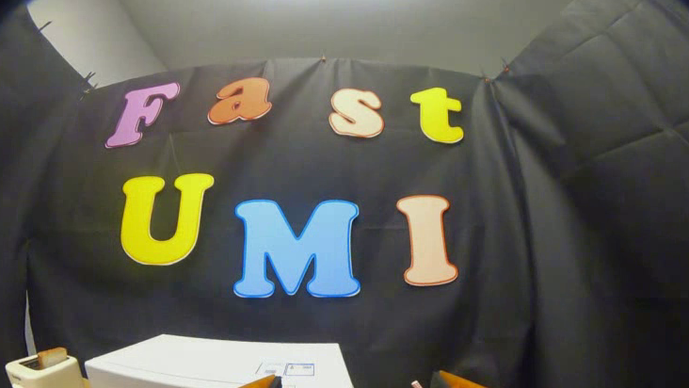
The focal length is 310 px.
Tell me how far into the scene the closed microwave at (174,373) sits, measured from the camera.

Roughly 299mm from the viewpoint.

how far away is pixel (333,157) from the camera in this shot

I'd estimate 945mm.

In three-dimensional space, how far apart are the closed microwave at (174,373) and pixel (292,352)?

226mm

